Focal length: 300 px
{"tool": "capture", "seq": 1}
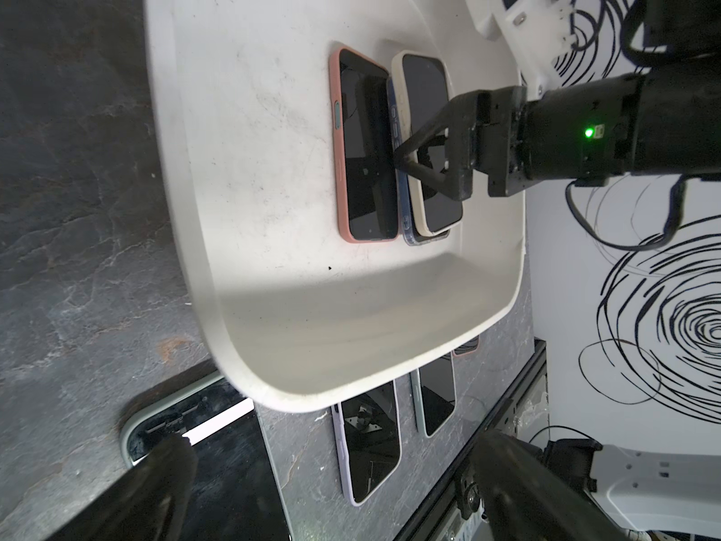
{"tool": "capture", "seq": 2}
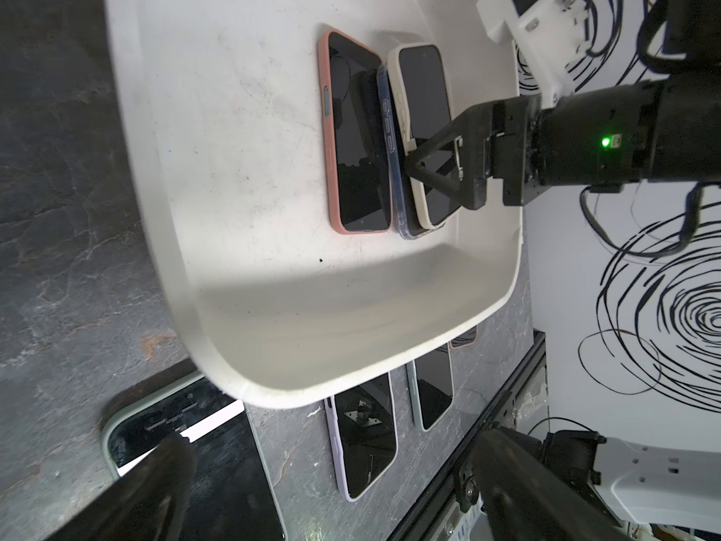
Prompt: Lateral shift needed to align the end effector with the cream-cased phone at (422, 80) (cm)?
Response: right 8.4

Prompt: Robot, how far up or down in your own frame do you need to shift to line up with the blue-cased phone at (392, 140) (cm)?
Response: up 6.5

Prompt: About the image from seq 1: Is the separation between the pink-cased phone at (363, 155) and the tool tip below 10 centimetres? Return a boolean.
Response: False

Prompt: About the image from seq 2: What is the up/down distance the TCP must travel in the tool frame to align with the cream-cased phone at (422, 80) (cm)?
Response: up 11.1

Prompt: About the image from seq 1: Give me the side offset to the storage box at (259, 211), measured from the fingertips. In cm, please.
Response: left 5.1

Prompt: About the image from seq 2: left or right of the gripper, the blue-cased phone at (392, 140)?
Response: right

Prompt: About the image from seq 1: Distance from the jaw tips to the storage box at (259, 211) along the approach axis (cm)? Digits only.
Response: 14.4

